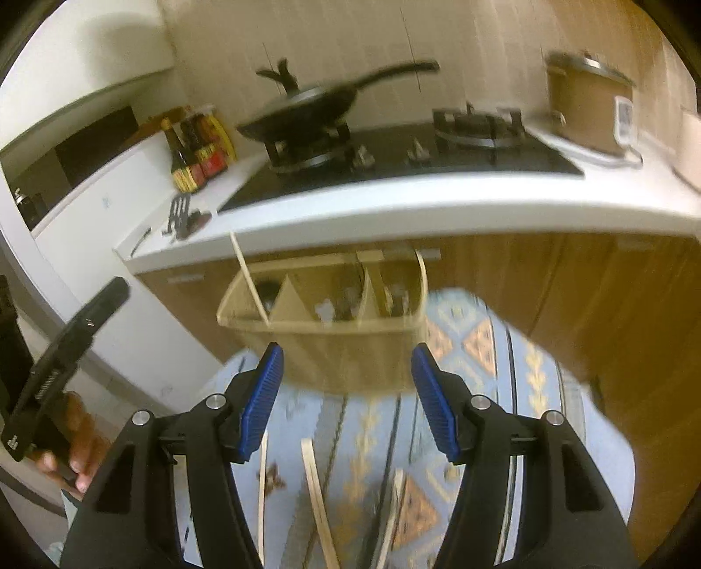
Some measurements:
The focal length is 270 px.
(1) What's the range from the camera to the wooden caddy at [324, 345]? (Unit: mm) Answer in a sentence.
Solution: The wooden caddy at [324, 345] sits about 211 millimetres away.
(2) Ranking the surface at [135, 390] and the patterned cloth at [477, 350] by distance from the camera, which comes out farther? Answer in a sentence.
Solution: The surface at [135, 390] is the more distant one.
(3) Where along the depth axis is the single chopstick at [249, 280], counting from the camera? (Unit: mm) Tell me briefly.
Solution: Approximately 270 millimetres.
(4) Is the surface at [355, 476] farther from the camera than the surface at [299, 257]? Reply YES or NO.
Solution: NO
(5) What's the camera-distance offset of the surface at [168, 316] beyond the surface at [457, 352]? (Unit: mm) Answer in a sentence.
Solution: It's 401 millimetres farther away.
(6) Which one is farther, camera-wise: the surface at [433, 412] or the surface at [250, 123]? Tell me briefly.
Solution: The surface at [250, 123], by depth.
